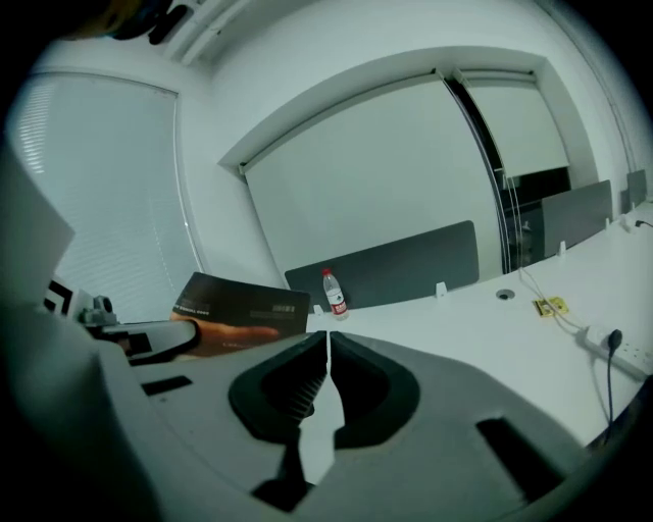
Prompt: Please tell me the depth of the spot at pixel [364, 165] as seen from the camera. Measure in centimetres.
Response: around 63.4 centimetres

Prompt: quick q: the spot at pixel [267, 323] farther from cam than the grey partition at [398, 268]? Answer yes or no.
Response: no

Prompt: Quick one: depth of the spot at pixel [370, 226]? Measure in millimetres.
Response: around 696 millimetres

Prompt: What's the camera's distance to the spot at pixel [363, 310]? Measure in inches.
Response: around 24.5 inches

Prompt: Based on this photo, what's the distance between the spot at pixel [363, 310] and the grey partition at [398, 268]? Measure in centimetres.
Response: around 23.3 centimetres

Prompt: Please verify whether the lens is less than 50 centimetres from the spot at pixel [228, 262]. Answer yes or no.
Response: no

